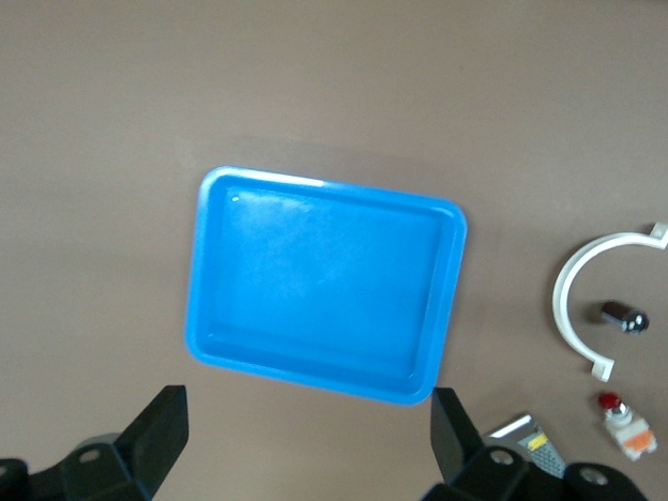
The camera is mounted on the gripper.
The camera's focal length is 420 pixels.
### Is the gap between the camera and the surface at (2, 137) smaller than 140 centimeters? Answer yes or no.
Yes

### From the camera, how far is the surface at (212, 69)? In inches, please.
20.9 inches from the camera.

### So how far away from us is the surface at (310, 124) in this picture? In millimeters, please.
Roughly 524 millimeters.

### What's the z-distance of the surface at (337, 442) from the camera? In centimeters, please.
57.3 centimeters or so.

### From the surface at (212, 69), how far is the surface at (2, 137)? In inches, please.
I'd say 12.5 inches.

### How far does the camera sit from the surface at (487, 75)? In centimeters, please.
49.4 centimeters.

